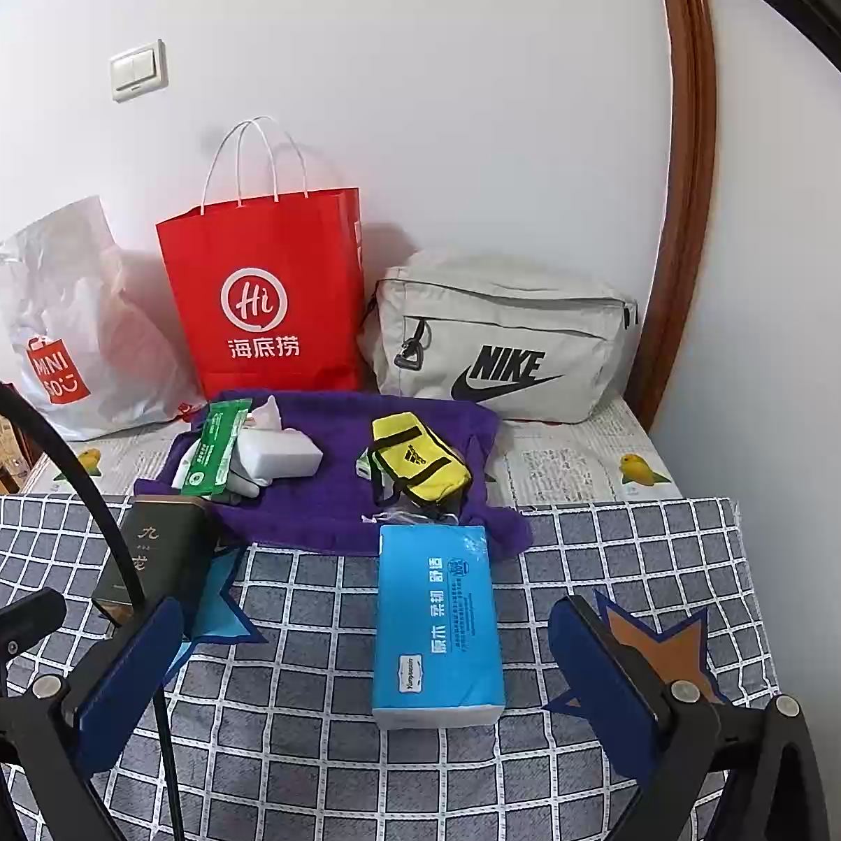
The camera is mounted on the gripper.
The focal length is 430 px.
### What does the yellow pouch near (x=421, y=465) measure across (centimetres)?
Roughly 9.0 centimetres.

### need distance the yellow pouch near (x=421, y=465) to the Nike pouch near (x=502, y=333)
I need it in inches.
I get 7.9 inches.

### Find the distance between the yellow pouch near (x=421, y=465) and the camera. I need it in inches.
Looks like 16.6 inches.

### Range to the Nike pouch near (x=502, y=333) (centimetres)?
Somewhere near 47.7 centimetres.

